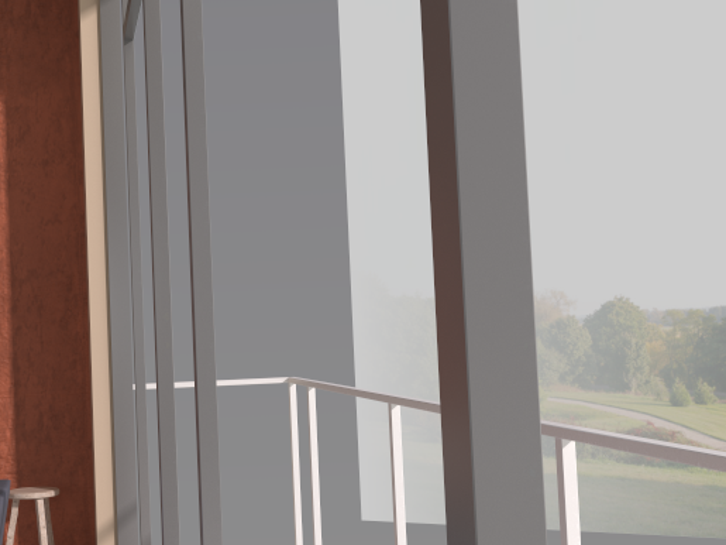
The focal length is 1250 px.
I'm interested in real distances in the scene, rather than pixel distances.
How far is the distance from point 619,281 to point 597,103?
10.0ft

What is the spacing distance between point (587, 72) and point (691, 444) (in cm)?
644

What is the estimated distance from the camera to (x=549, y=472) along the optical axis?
22.0m

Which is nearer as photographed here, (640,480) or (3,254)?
(3,254)

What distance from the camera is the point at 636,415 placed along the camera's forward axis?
70.2 ft

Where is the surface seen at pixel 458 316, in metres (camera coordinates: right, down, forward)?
(0.05, 0.02, 0.63)

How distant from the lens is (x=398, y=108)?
76.8 feet

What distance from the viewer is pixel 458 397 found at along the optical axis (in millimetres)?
636

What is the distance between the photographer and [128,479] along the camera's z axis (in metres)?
5.36

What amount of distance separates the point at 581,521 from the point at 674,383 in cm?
286

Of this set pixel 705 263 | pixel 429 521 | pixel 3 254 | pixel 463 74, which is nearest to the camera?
pixel 463 74

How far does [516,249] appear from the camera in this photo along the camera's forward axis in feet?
2.07

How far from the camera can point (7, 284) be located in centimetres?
586

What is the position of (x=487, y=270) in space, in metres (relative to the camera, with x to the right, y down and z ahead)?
(0.06, 0.00, 0.63)

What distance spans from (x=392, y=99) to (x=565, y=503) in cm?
2124

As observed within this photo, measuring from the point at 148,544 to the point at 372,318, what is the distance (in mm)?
19171

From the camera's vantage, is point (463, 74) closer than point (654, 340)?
Yes

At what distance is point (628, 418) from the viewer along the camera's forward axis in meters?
21.5

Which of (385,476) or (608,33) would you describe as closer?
(608,33)

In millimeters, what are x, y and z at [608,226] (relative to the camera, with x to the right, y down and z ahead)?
(4123, -780, 21659)

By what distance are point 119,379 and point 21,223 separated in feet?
3.43

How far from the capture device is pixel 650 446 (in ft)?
7.09

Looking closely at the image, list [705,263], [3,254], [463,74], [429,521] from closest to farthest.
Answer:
[463,74] → [3,254] → [705,263] → [429,521]
